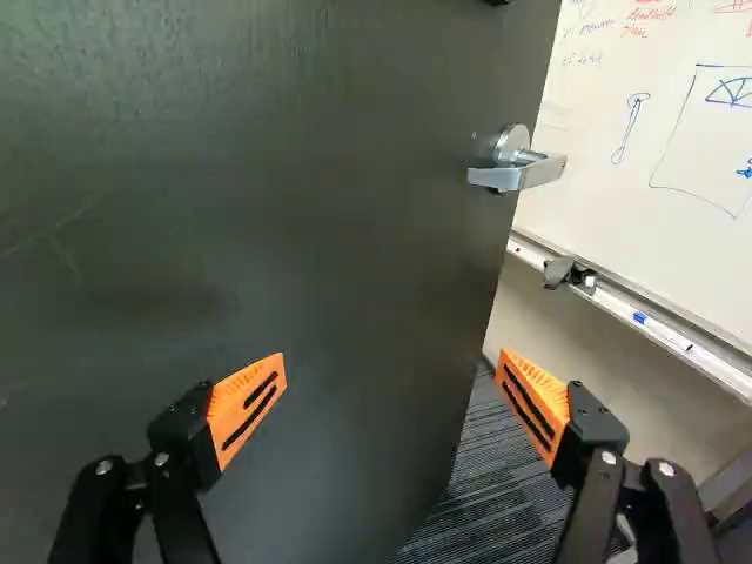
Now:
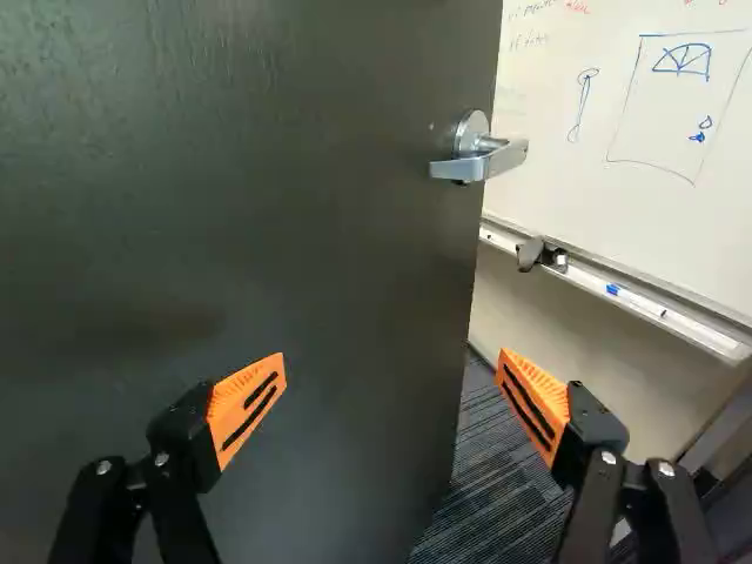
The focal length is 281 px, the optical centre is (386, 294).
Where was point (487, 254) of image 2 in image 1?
[514, 267]
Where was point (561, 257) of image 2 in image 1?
[589, 279]
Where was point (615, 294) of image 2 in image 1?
[641, 322]
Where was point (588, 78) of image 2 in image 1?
[638, 101]
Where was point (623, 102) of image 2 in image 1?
[672, 129]
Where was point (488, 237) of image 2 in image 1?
[516, 251]
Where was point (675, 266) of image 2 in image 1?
[707, 300]
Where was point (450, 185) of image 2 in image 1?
[484, 192]
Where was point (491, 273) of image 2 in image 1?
[517, 287]
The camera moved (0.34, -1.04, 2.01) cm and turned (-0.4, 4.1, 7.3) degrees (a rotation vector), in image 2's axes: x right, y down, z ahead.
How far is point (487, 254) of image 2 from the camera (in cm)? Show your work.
Match in image 1: (514, 267)
Lens distortion: small
With the camera's turn undone = (514, 267) rotated by (0.4, -4.1, -7.3) degrees = (486, 251)
Parallax in y = 251 − 254 = -3 px, too small to triangulate
Estimated depth ≈ 125.4 cm
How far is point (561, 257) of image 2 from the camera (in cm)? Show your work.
Match in image 1: (589, 279)
Lens distortion: small
With the camera's turn undone = (589, 279) rotated by (0.4, -4.1, -7.3) degrees = (557, 255)
Parallax in x = 557 − 561 = -4 px, too small to triangulate
Estimated depth ≈ 73.7 cm
